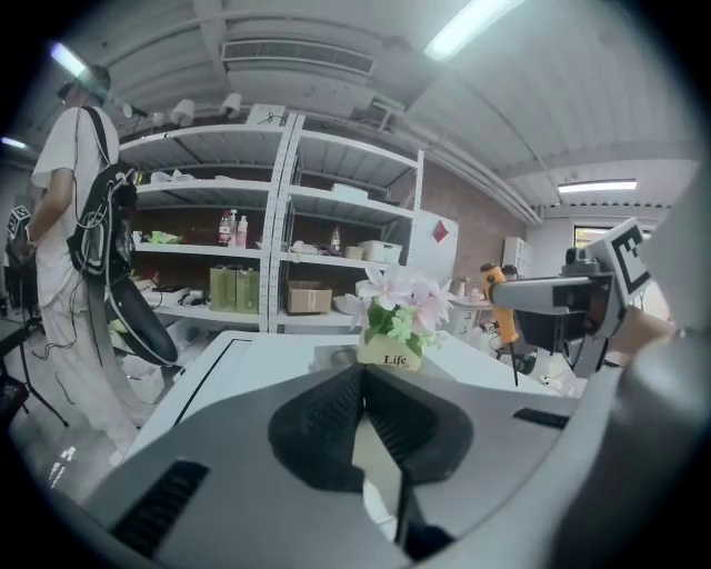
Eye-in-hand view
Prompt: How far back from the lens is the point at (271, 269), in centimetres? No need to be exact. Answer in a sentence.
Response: Seen from the camera, the point at (271, 269) lies at a depth of 97 centimetres.

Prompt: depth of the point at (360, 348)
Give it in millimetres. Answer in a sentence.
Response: Measured from the camera, the point at (360, 348) is 298 millimetres away.

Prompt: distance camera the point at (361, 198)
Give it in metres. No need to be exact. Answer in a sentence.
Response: Measured from the camera, the point at (361, 198) is 1.06 metres away.

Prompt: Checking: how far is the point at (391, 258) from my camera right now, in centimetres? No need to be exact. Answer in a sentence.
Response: The point at (391, 258) is at a depth of 119 centimetres.

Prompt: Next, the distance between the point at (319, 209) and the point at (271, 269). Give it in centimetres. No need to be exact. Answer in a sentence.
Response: The segment joining the point at (319, 209) and the point at (271, 269) has a length of 68 centimetres.

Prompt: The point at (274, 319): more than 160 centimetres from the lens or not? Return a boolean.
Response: False

